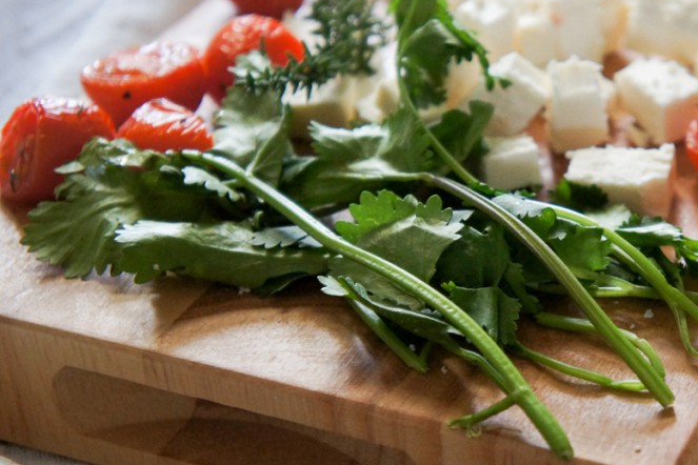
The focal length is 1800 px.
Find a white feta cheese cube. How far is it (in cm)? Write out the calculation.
Position in the image: (627, 175)
Opposite edges: (566, 156), (672, 188)
Span in pixels = √((672 - 566)² + (188 - 156)²) = 111 px
Real span ≈ 2.4 cm
Depth = focal length · real span / span in pixels = 1800 · 2.4 / 111 = 38.9 cm
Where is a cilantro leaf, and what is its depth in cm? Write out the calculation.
Position in the image: (213, 253)
Opposite edges: (118, 242), (326, 261)
Span in pixels = √((326 - 118)² + (261 - 242)²) = 209 px
Real span ≈ 4.3 cm
Depth = focal length · real span / span in pixels = 1800 · 4.3 / 209 = 37.0 cm
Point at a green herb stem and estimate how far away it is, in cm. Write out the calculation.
Position in the image: (414, 290)
Opposite edges: (184, 152), (570, 445)
Span in pixels = √((570 - 184)² + (445 - 152)²) = 485 px
Real span ≈ 9.3 cm
Depth = focal length · real span / span in pixels = 1800 · 9.3 / 485 = 34.5 cm
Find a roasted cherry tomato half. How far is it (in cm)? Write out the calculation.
Position in the image: (145, 78)
Opposite edges: (83, 87), (203, 68)
Span in pixels = √((203 - 83)² + (87 - 68)²) = 121 px
Real span ≈ 2.8 cm
Depth = focal length · real span / span in pixels = 1800 · 2.8 / 121 = 41.7 cm
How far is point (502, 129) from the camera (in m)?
0.418
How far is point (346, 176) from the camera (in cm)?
38.3
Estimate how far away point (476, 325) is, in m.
0.343
